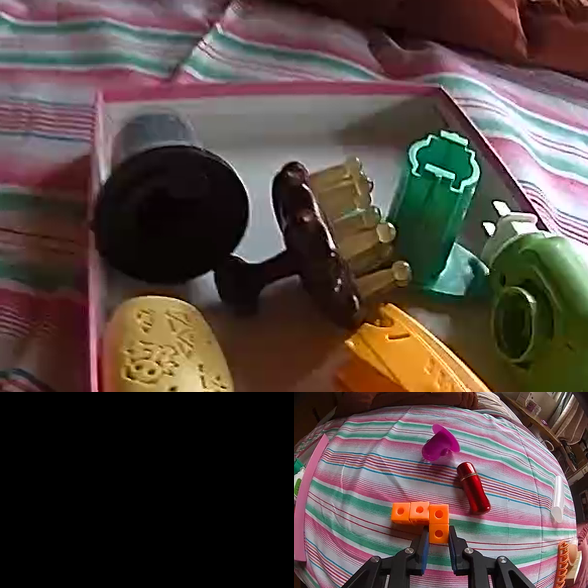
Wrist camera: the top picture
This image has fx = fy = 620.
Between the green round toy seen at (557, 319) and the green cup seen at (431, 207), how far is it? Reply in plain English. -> Approximately 64 mm.
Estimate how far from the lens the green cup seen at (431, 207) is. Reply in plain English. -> Looks like 226 mm.
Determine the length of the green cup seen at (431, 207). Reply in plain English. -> I'd guess 62 mm.
